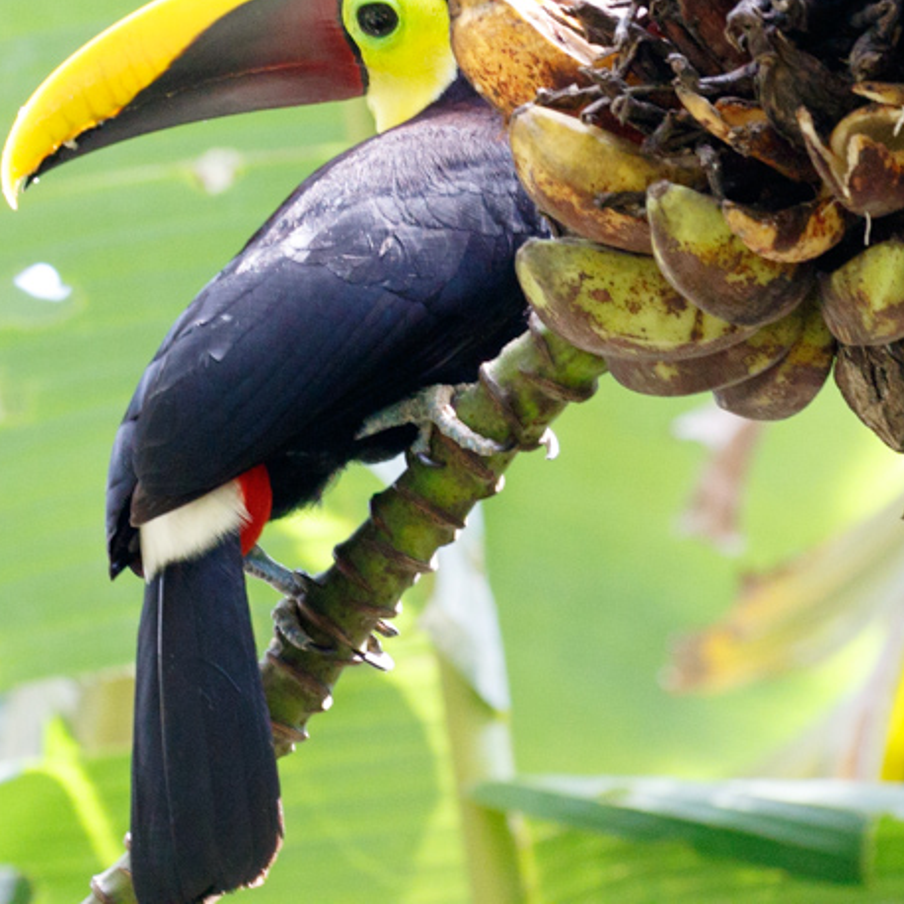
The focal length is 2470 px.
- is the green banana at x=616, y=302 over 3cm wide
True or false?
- True.
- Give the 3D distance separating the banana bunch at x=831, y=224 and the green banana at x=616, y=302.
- About 10.7cm.
